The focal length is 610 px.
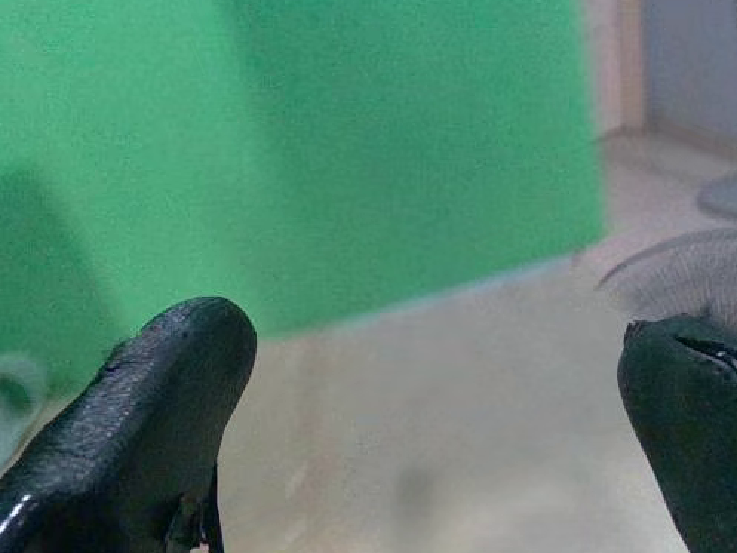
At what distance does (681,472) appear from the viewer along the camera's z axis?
0.269ft

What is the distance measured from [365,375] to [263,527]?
0.429 feet

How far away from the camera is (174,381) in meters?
0.072

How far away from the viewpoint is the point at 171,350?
7.7 centimetres

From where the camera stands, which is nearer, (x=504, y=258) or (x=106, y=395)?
(x=106, y=395)

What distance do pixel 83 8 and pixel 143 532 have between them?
16.13 inches

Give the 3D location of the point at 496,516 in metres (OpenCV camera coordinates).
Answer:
(0.061, 0.115, 0.285)

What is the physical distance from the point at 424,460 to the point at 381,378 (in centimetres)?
8.8

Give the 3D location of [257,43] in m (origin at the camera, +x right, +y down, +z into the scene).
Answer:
(-0.074, -0.156, 0.409)

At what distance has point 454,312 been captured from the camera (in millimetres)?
464

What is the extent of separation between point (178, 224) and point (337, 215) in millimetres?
119

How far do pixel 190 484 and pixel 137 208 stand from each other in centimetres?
40.6

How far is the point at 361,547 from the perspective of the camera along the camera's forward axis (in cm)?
29.1

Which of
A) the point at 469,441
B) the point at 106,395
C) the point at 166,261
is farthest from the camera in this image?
the point at 166,261

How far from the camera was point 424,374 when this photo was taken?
1.327 ft

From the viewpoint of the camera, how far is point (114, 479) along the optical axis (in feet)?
0.198

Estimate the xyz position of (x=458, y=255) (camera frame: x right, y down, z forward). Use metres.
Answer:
(0.074, -0.017, 0.490)

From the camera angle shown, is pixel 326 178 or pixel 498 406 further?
pixel 326 178

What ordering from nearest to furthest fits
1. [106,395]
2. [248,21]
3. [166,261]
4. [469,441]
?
[106,395] → [469,441] → [248,21] → [166,261]

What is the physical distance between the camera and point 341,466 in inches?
13.64

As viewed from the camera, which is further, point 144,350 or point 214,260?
point 214,260

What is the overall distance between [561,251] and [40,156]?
0.399 meters

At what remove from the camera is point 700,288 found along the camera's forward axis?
2.803 feet
